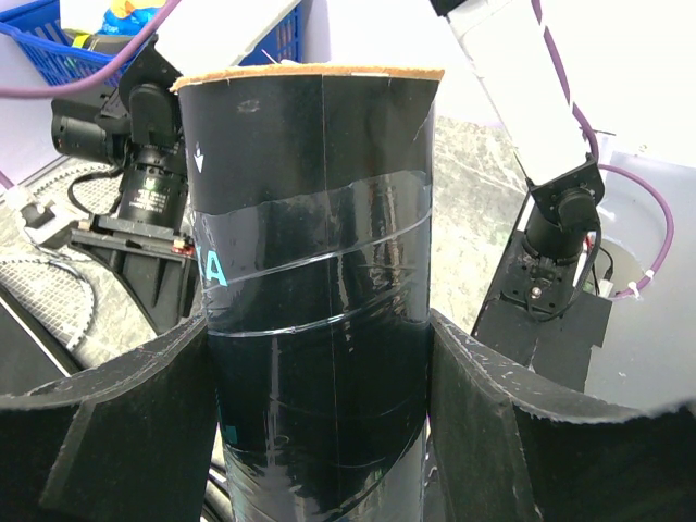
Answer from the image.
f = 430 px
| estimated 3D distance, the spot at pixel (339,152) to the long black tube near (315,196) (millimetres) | 10 |
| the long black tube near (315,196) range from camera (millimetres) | 88 |
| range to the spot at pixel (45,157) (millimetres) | 737 |
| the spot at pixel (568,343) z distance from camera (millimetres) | 441 |
